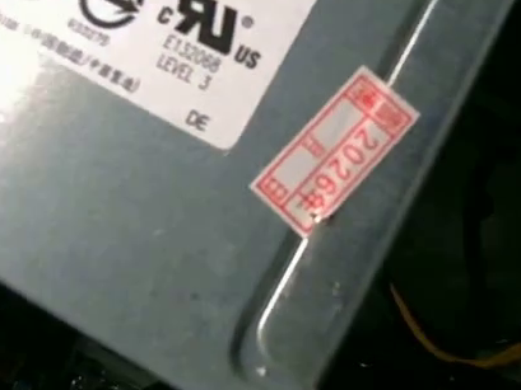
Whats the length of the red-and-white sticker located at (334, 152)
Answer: 1.5 cm
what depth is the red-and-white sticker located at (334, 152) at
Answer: 4.4 cm
